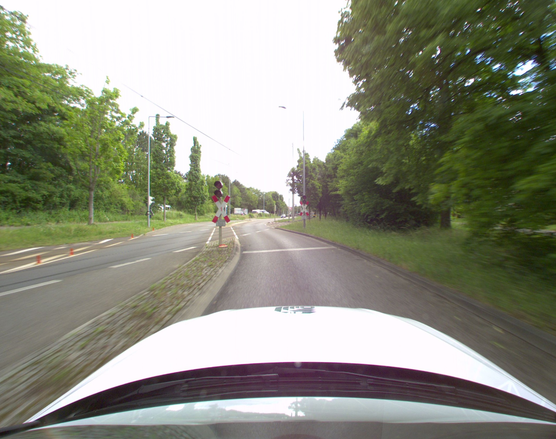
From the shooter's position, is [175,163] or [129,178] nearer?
[175,163]

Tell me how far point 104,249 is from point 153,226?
12035mm

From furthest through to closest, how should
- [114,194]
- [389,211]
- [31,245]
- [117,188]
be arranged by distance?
1. [117,188]
2. [114,194]
3. [389,211]
4. [31,245]

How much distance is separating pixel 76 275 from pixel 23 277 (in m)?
1.17

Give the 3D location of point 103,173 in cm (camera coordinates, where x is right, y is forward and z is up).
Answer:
(-1168, 1715, 308)

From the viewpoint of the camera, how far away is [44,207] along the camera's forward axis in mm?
19797

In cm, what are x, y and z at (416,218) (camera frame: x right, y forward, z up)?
(899, 1530, 5)

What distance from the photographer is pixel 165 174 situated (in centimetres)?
2912

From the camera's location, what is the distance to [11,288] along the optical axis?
5814 millimetres

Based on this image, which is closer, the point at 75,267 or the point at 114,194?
the point at 75,267

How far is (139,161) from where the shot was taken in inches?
1517

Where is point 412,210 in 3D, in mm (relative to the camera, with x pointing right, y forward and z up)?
(8734, 15325, 573)

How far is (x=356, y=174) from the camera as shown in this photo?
50.6ft

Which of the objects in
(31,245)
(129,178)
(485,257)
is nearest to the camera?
(485,257)

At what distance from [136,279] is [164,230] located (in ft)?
59.8

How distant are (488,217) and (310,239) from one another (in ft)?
32.7

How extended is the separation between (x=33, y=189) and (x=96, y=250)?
39.9 ft

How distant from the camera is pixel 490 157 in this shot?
4.17 m

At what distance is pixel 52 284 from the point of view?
19.8 ft

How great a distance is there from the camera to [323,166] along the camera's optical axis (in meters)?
36.4

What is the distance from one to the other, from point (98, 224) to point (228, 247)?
14663mm

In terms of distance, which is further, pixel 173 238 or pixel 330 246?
pixel 173 238

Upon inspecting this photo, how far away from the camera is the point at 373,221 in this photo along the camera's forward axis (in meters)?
18.9
